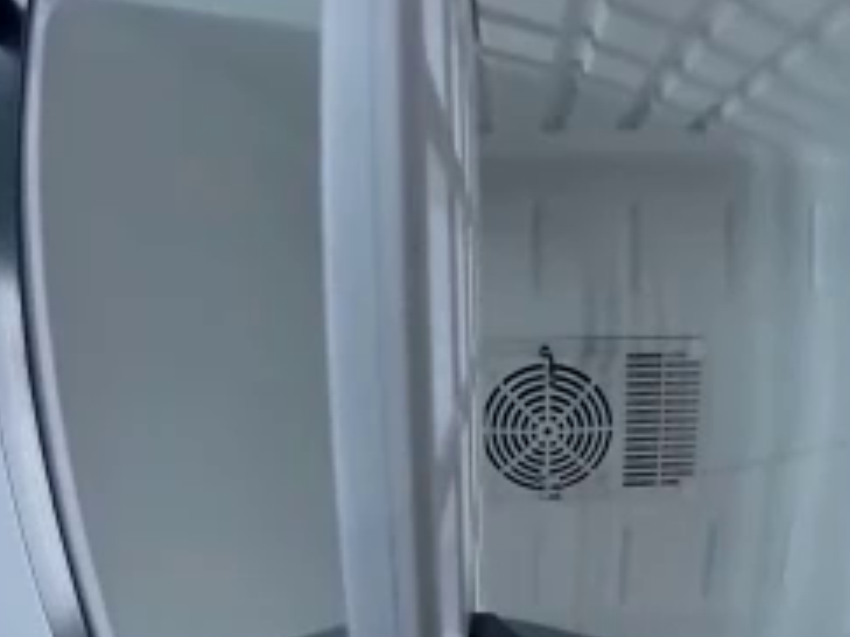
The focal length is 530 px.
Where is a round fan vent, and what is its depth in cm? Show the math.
Position in the image: (543, 411)
Edge pixels: (500, 472), (594, 378)
Span in pixels = √((594 − 500)² + (472 − 378)²) = 133 px
Actual span ≈ 8.3 cm
Distance from the camera = focal length × actual span ÷ span in pixels = 530 × 8.3 ÷ 133 = 33.1 cm
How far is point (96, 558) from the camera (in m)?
0.137
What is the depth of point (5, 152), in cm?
11.6
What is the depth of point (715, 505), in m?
0.330
